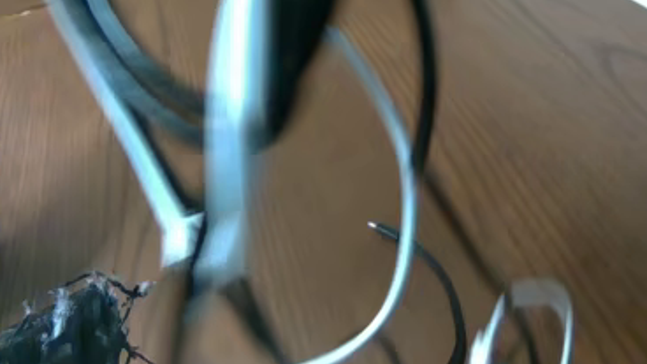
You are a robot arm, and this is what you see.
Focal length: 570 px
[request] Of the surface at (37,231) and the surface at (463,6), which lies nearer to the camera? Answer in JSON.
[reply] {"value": "surface at (37,231)"}
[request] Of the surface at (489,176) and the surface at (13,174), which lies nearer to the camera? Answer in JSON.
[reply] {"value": "surface at (489,176)"}
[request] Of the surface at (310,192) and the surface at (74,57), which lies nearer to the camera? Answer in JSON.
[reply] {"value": "surface at (310,192)"}
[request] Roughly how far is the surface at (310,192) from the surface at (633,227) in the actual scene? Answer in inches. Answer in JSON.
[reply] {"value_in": 10.3}
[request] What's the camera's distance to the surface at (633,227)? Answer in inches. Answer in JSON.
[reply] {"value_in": 16.1}
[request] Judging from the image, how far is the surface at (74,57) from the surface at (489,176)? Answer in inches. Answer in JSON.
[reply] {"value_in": 22.2}
